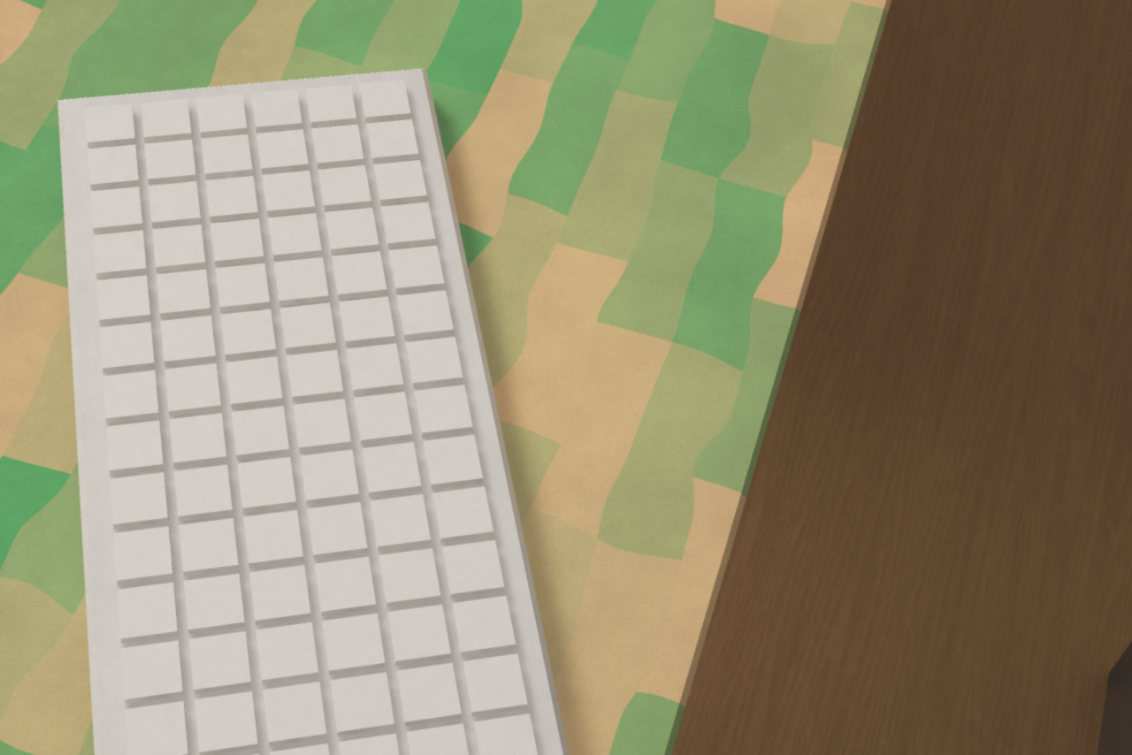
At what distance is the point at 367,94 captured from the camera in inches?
25.84

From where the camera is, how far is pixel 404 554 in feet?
1.811

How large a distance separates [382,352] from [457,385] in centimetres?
2.6

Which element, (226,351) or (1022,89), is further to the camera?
(1022,89)

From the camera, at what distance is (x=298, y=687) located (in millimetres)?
525

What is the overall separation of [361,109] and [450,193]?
0.048m

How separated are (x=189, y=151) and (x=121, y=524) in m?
0.147

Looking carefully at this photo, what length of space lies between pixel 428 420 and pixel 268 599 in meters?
0.078

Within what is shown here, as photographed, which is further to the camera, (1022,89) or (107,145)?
(1022,89)

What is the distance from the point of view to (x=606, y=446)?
600mm

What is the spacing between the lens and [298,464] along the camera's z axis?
0.570m

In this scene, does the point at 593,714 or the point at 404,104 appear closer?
the point at 593,714

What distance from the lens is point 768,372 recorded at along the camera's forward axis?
2.039ft

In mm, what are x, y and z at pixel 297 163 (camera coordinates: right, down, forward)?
(-92, -73, 635)

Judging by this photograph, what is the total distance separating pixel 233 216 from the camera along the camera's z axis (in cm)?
62.1

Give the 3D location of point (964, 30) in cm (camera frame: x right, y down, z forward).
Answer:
(37.6, -32.8, 175.7)

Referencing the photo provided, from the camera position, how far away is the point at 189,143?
63.7cm
